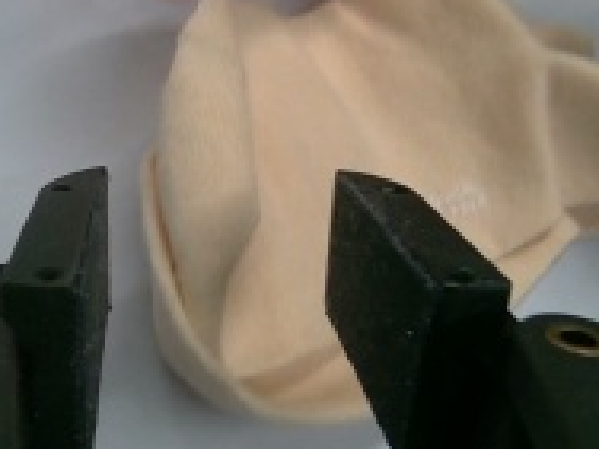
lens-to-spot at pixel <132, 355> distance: 13cm
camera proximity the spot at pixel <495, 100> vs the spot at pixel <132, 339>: The spot at pixel <132, 339>
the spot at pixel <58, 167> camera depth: 14cm
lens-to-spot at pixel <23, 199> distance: 13cm
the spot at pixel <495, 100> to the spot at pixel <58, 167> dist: 12cm
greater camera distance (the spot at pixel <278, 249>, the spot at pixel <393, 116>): The spot at pixel <393, 116>
